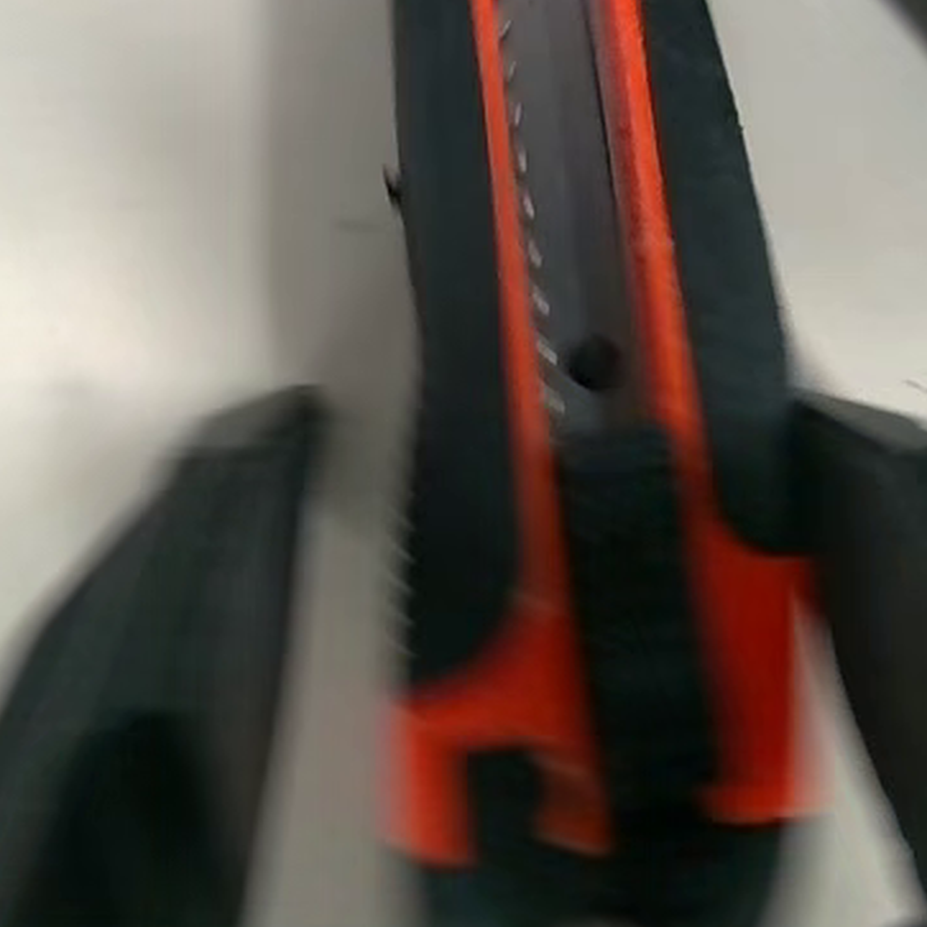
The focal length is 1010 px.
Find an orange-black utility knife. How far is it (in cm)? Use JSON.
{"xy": [596, 723], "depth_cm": 8.3}
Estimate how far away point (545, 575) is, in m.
0.085
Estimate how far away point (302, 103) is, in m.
0.105
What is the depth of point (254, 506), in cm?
8.2
